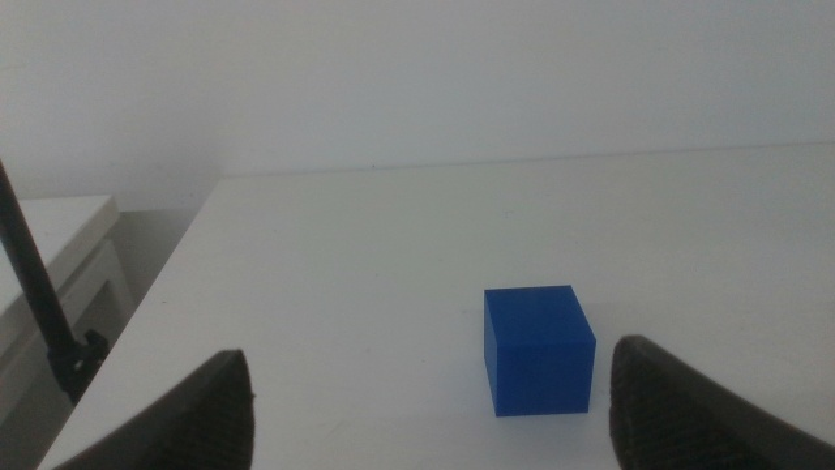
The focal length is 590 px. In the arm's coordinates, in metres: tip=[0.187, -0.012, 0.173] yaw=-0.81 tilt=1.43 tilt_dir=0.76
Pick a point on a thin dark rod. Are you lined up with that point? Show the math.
Thin dark rod: pixel (38, 300)
Where the gripper would land if lowered straight down: below the image
Error right in the image ≈ -0.266 m
Error up in the image ≈ 0.247 m
Image right, in the arm's axes = (cos(yaw), sin(yaw)) = (cos(-0.81), sin(-0.81)) = (0.689, -0.724)
Image up, in the arm's axes = (-sin(yaw), cos(yaw)) = (0.724, 0.689)
Move = error right * image right + error up * image up = -0.266 * (0.689, -0.724) + 0.247 * (0.724, 0.689) = (-0.004, 0.363) m
New position = tip + move = (0.187, -0.012) + (-0.004, 0.363) = (0.183, 0.351) m
Length of the move = sqrt((-0.004)^2 + 0.363^2) = 0.363 m
Lined up (within 0.02 m)? 0.363 >= 0.02, so no
